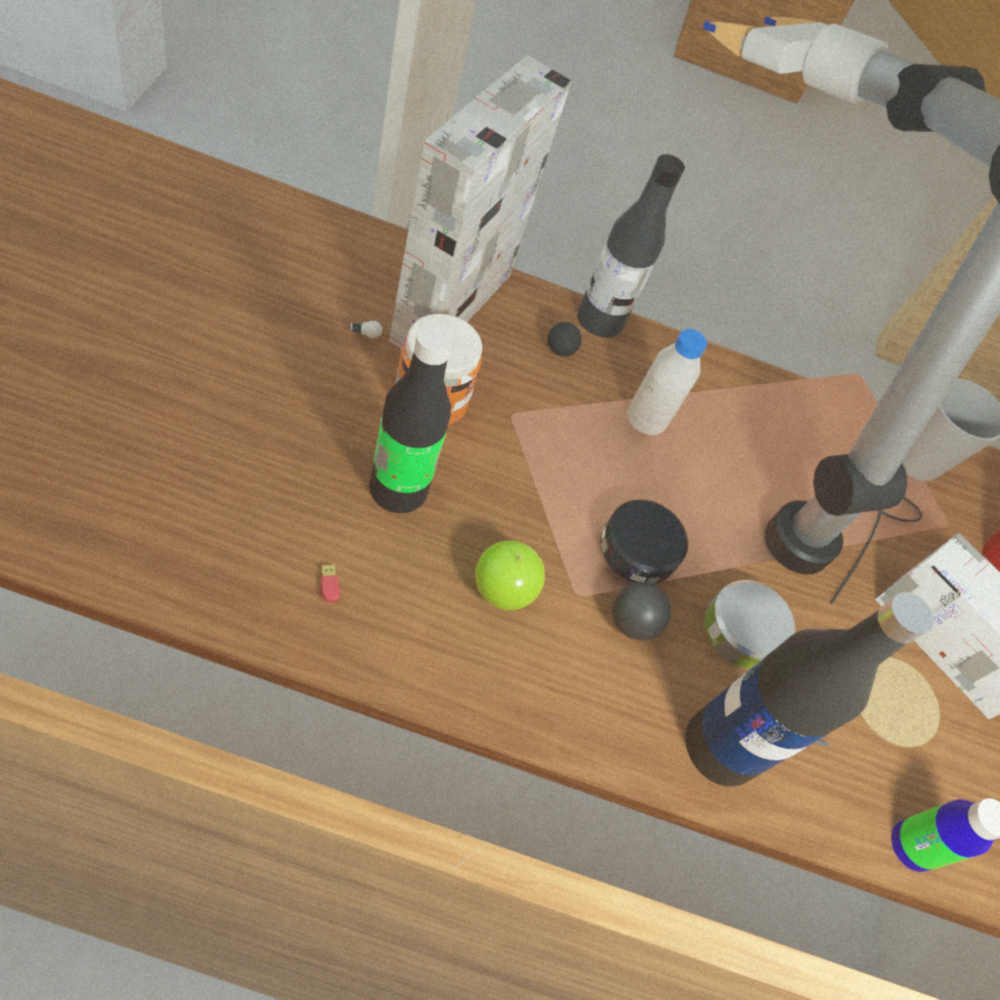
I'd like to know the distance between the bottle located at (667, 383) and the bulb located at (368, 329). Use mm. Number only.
331
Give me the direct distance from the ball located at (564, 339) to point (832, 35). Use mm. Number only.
402
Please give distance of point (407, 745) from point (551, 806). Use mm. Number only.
299
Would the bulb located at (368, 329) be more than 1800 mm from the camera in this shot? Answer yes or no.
no
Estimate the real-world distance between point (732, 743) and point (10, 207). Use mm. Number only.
936
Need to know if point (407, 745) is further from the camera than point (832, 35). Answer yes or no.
yes
